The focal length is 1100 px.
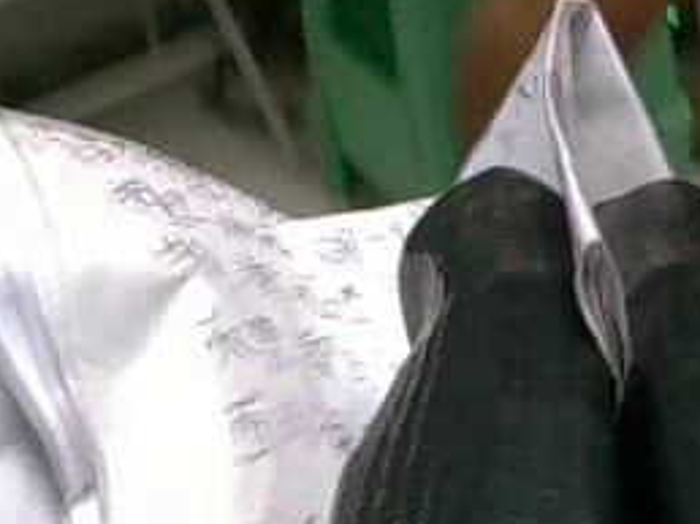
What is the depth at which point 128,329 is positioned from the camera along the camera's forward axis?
3.86 inches

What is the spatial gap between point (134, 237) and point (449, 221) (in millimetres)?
31

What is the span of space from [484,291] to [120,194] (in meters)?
0.047

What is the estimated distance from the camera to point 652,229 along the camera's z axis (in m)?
0.082

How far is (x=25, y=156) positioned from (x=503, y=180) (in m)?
0.057

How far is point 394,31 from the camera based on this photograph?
1.009 meters

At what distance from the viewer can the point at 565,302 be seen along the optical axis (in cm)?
7.2

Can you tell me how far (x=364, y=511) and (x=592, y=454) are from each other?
13mm

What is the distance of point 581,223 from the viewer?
3.22 inches

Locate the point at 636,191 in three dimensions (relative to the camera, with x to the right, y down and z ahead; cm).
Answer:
(2.4, -0.6, 9.2)

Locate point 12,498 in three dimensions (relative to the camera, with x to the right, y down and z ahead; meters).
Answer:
(-0.028, 0.019, 0.098)

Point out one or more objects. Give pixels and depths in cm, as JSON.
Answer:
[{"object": "silver wrapper", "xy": [142, 427], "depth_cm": 9.7}]

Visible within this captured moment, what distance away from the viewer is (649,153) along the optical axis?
98mm

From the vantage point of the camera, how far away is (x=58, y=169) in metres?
0.113

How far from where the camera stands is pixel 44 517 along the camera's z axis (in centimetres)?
9.5

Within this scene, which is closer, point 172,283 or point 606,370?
point 606,370
